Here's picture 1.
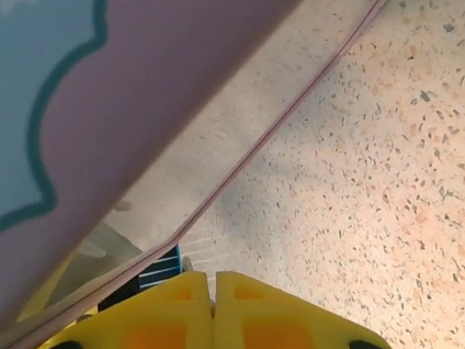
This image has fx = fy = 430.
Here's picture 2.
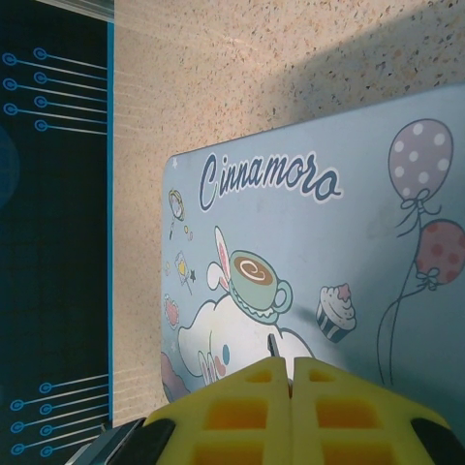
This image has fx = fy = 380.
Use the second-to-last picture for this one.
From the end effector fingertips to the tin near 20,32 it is 6.7 cm.
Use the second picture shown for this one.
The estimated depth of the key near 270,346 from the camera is 12.0 cm.
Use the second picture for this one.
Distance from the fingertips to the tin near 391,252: 3.9 cm.
